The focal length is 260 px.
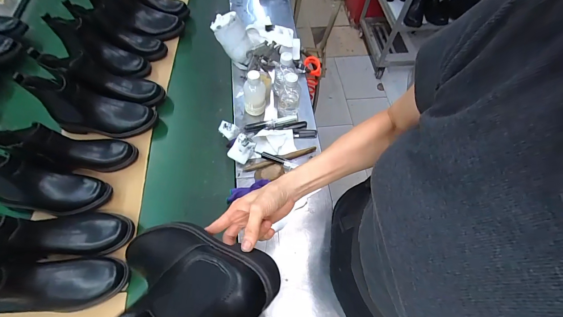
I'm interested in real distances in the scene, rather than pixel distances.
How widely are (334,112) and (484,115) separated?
1.630 m

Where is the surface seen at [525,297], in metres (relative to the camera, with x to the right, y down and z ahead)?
(0.147, 0.084, 0.156)

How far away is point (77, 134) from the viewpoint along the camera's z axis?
2.427ft

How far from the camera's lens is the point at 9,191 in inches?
22.14

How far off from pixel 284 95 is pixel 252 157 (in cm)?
20.5

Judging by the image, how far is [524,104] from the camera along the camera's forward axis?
164mm

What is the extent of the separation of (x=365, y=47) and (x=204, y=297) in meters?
2.306

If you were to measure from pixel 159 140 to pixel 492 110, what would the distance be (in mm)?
765

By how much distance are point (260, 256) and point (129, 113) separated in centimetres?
60.6

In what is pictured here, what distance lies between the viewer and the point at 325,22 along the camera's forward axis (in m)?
2.210

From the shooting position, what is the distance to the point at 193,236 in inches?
14.46

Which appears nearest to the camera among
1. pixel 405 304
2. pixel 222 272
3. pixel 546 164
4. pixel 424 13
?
pixel 546 164

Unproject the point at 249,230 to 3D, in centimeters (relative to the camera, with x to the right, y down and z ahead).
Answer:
(-4.3, 9.6, 34.8)

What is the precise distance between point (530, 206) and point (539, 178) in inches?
0.67

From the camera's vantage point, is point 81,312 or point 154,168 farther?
point 154,168

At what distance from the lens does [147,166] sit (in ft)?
2.282

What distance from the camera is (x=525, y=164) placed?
0.158 m

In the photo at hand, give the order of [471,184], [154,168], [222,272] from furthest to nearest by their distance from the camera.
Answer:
[154,168] → [222,272] → [471,184]

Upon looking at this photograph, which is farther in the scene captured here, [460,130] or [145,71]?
[145,71]

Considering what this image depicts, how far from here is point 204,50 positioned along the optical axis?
965 mm

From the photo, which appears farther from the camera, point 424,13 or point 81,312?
point 424,13

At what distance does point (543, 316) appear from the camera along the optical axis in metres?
0.148

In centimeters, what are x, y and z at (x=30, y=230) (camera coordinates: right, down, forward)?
(-48.2, 13.9, 49.8)
